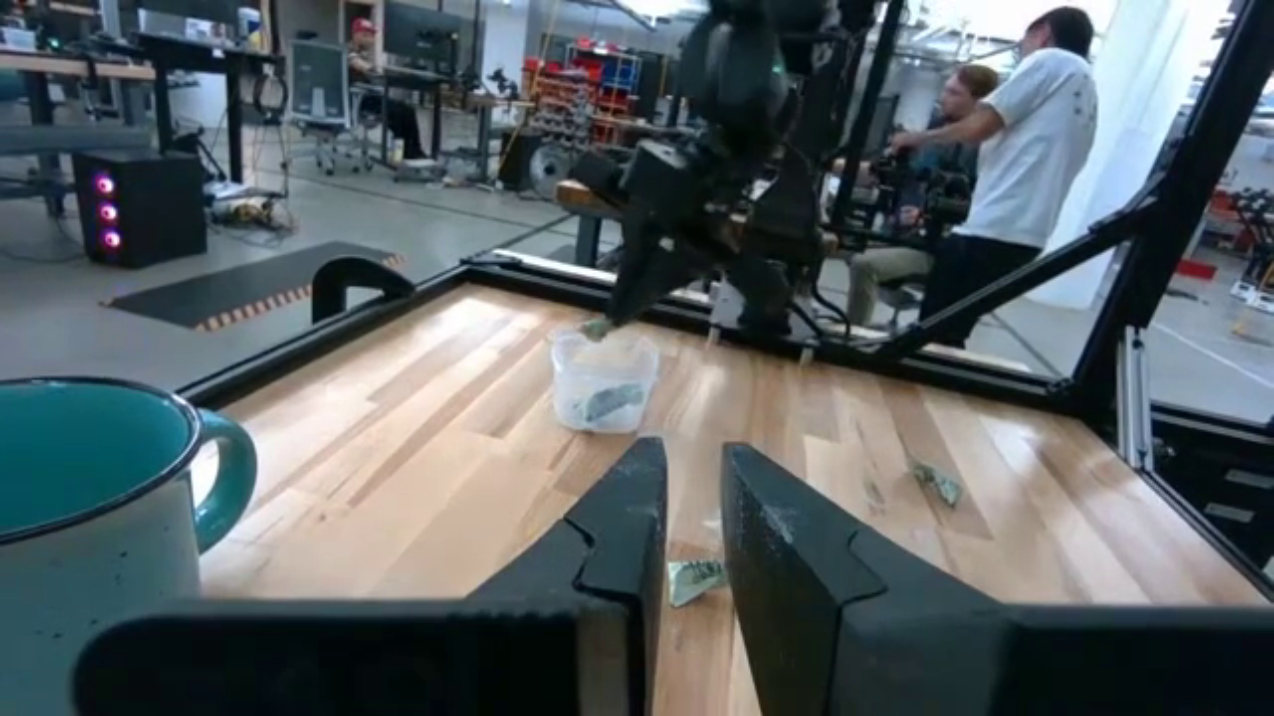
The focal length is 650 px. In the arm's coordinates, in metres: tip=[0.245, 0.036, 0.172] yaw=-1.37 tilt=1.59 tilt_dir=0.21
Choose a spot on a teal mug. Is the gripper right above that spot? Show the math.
Teal mug: pixel (108, 530)
Going straight down, the gripper lands: below the picture
Gap right in the picture ≈ -0.175 m
Gap up in the picture ≈ 0.083 m
Picture right, in the arm's axes = (cos(yaw), sin(yaw)) = (cos(-1.37), sin(-1.37)) = (0.199, -0.980)
Picture up, in the arm's axes = (-sin(yaw), cos(yaw)) = (0.980, 0.199)
Move = gap right * picture right + gap up * picture up = -0.175 * (0.199, -0.980) + 0.083 * (0.980, 0.199) = (0.047, 0.188) m
New position = tip + move = (0.245, 0.036) + (0.047, 0.188) = (0.292, 0.224) m
Distance to move = sqrt(0.047^2 + 0.188^2) = 0.194 m
Lined up (within 0.02 m)? 0.194 >= 0.02, so no
